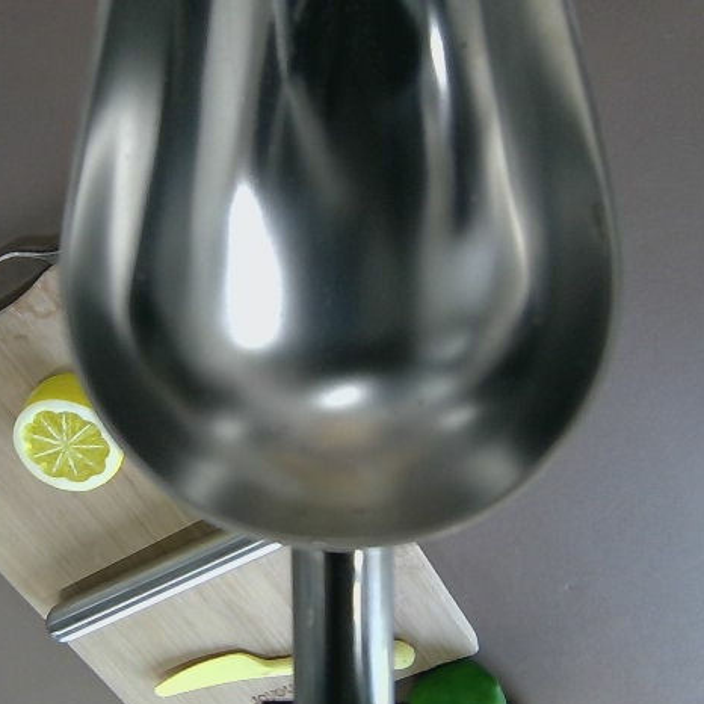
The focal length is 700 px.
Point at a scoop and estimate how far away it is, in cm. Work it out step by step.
Position in the image: (339, 233)
Endpoints: (77, 362), (599, 362)
Span in the image = 599 - 77 = 522 px
Actual span: about 9.9 cm
Distance = focal length * actual span / span in the image = 700 * 9.9 / 522 = 13.3 cm
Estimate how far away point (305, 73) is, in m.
0.131
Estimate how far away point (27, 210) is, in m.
0.357
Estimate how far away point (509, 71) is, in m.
0.132
